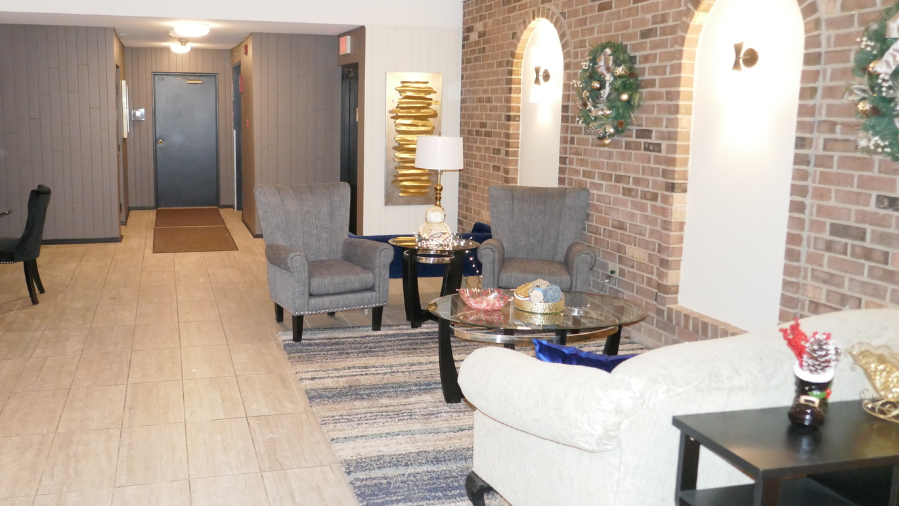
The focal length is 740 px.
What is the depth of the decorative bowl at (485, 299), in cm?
425.8
